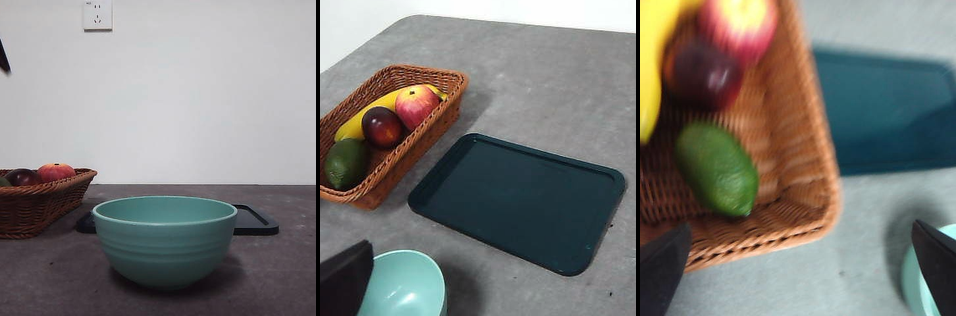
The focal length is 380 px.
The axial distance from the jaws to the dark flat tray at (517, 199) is 34 cm.
